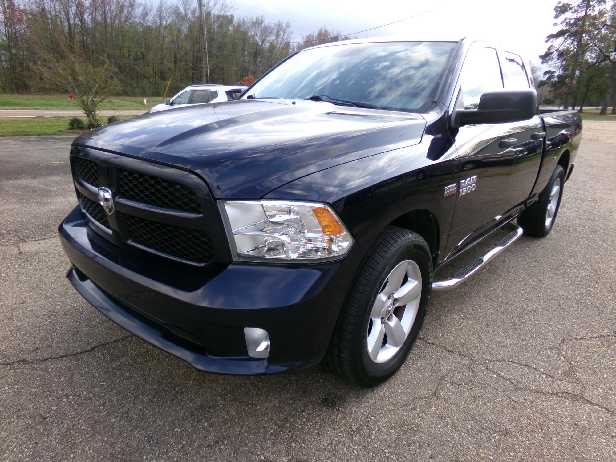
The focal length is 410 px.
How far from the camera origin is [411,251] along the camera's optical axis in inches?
79.6

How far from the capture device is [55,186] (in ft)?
19.6

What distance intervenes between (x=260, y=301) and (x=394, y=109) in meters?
1.54

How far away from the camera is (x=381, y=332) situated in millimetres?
2027

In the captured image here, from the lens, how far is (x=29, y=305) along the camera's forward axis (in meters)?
2.73

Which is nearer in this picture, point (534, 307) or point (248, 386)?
point (248, 386)

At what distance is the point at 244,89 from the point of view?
369cm

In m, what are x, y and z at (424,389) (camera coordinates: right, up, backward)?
(0.61, -0.82, -2.14)

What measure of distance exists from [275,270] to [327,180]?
0.41 m

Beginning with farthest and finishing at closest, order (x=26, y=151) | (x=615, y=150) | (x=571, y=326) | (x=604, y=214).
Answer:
(x=615, y=150)
(x=26, y=151)
(x=604, y=214)
(x=571, y=326)

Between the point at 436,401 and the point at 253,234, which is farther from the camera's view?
the point at 436,401

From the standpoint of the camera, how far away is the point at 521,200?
348 cm

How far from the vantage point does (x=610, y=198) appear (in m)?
6.71

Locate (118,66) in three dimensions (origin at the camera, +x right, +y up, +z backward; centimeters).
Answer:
(-2168, 1886, -4716)

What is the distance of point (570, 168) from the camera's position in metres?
4.90

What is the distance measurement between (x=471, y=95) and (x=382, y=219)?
1.40 meters

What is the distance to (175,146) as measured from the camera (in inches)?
66.3

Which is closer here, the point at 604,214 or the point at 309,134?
the point at 309,134

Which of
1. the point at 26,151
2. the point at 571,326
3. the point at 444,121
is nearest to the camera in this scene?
the point at 444,121

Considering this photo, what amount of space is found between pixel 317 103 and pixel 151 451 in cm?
210

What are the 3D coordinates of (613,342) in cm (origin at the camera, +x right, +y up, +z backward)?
(195, -71, -264)

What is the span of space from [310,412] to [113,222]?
4.16 feet

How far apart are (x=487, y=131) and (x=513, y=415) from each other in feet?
5.47
